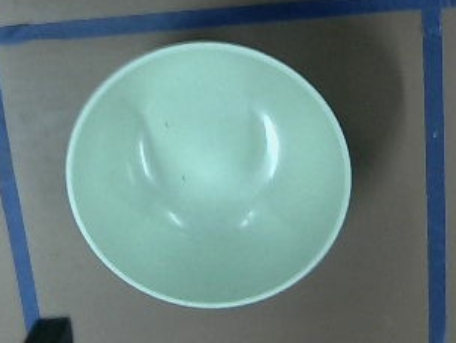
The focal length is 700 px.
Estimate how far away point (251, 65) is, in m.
0.35
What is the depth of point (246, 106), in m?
0.37
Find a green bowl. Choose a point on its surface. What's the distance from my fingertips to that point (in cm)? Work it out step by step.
Where the fingertips would meet: at (282, 330), depth ~ 16.0 cm
Green bowl: at (209, 174), depth ~ 38.1 cm
Forward = object depth - fingertip depth = 38.1 - 16.0 = 22.1 cm
Right of the fingertips ~ -2.4 cm
Down from the fingertips ~ -0.5 cm
Total distance = sqrt(forward**2 + right**2 + down**2) = sqrt(22.1**2 + (-2.4)**2 + (-0.5)**2) = 22.2 cm
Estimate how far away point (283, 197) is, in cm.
37.1
